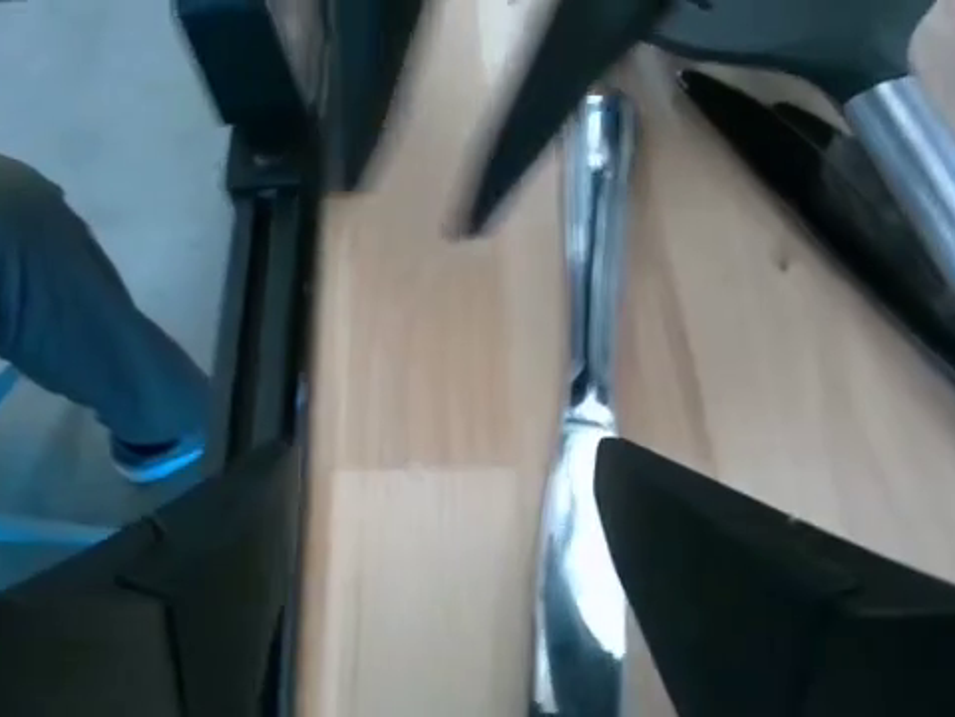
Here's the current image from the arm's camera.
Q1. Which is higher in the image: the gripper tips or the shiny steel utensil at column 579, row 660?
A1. The gripper tips

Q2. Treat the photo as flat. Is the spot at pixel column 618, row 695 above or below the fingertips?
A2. Below

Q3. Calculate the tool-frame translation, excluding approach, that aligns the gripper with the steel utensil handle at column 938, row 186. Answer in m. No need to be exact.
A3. Right by 0.12 m and up by 0.04 m

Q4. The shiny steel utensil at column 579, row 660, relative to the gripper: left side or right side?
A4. Right

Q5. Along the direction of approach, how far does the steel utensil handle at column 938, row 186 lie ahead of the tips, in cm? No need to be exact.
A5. Approximately 6 cm

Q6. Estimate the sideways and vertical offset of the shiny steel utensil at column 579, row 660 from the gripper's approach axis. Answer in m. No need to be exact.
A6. Right by 0.03 m and down by 0.05 m

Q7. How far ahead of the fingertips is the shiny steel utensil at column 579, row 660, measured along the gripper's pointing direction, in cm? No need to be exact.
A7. Approximately 1 cm

